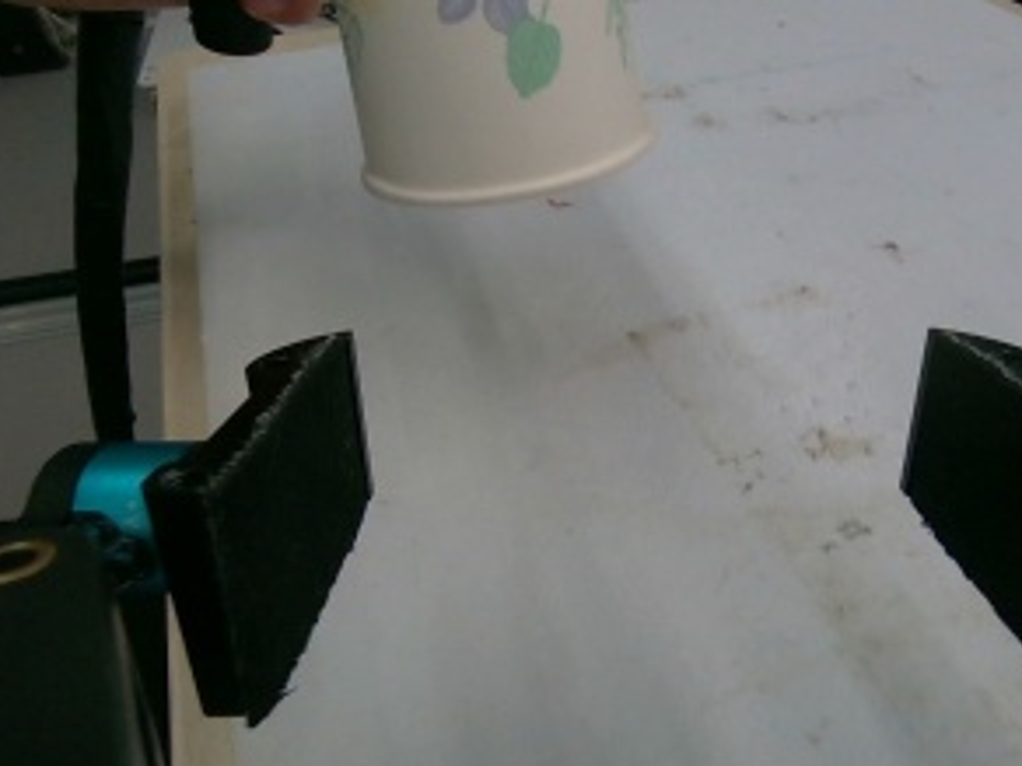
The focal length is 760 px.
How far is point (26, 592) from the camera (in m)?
0.062
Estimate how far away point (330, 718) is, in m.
0.172
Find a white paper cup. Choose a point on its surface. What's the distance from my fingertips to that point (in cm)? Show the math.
Where the fingertips would meet: pixel (637, 463), depth ≈ 11.2 cm
White paper cup: pixel (502, 117), depth ≈ 15.1 cm
Forward = object depth − fingertip depth = 15.1 − 11.2 = 3.9 cm
Right of the fingertips ≈ -2.4 cm
Down from the fingertips ≈ -6.7 cm
Straight-line distance = √(forward² + right² + down²) = √(3.9² + (-2.4)² + (-6.7)²) = 8.1 cm
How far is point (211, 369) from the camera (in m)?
0.254
